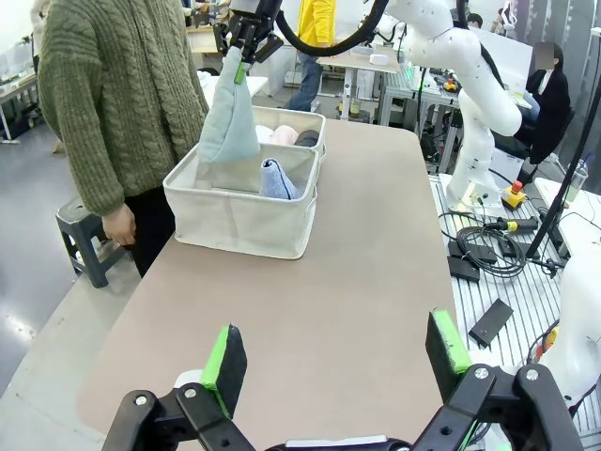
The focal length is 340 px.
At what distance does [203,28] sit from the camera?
3.682 metres

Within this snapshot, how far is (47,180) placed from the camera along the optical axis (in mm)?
2555

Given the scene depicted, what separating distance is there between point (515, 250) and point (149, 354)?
1.004m

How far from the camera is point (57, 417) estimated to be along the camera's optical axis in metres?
1.048

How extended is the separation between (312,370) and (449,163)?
2608 mm

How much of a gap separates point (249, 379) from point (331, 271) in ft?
0.873

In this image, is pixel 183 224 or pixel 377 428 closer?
pixel 377 428

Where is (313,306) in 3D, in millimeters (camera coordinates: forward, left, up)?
(584, -24, -133)

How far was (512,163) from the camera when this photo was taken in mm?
2018

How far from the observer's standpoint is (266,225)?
0.620m

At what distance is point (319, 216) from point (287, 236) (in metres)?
0.167

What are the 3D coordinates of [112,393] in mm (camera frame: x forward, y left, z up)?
(426, 288, -250)

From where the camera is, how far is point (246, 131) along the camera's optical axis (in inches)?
23.55

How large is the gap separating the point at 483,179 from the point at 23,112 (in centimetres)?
532.4

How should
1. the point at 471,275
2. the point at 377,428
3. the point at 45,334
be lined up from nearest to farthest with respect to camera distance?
1. the point at 377,428
2. the point at 471,275
3. the point at 45,334

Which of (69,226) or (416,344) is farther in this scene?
(69,226)

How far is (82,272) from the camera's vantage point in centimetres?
167.7

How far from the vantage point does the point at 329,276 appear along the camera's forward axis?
0.638 meters

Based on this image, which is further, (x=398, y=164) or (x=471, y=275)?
(x=398, y=164)

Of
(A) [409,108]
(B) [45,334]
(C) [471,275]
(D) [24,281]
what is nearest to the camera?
(C) [471,275]

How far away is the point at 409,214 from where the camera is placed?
2.633ft

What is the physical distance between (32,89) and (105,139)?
4.814 m

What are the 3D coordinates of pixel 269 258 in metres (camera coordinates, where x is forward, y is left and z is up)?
(0.668, 0.060, -0.056)
